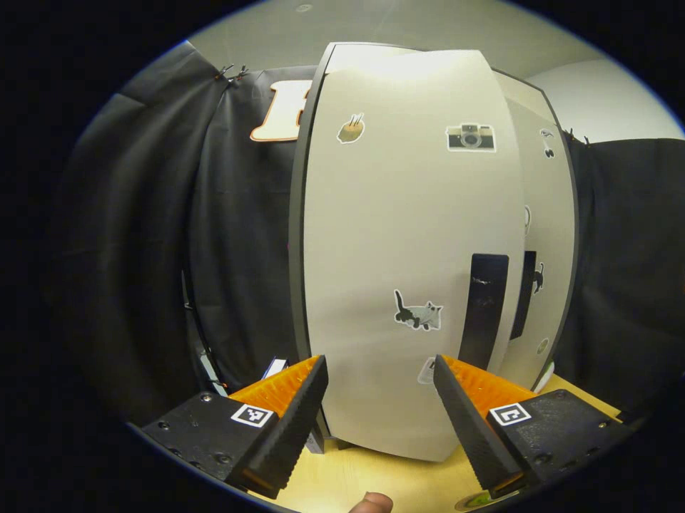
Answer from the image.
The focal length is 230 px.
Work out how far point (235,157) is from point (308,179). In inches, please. 19.8 in
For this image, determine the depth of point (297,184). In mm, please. 278 mm
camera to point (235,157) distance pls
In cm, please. 59.3 cm
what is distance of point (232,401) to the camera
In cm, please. 7.2 cm
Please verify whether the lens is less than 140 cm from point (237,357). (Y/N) Y
